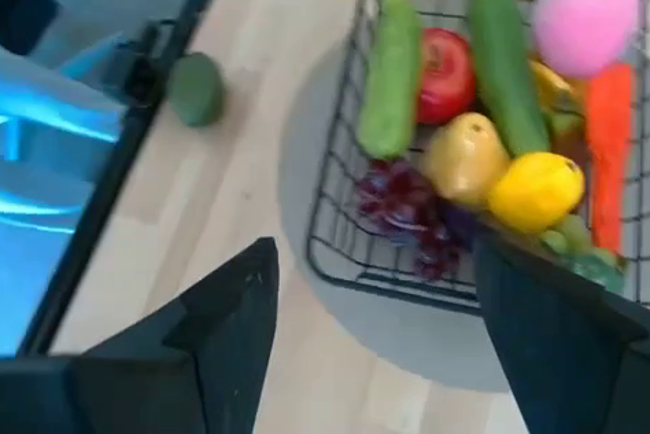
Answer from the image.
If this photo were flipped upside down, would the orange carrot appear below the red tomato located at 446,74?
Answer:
no
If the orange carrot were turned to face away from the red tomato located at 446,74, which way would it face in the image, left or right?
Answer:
right
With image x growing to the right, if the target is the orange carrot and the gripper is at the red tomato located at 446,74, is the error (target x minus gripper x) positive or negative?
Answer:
positive
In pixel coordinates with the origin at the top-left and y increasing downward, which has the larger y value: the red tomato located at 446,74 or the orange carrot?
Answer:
the orange carrot
